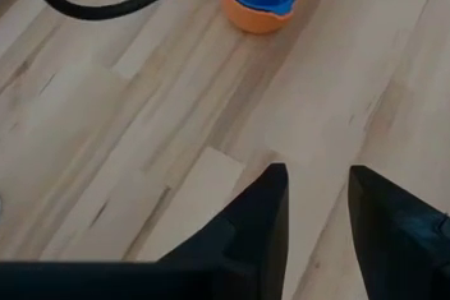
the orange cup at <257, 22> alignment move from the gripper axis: 4.2 cm left, 0.2 cm up
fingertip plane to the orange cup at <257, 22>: 33.1 cm
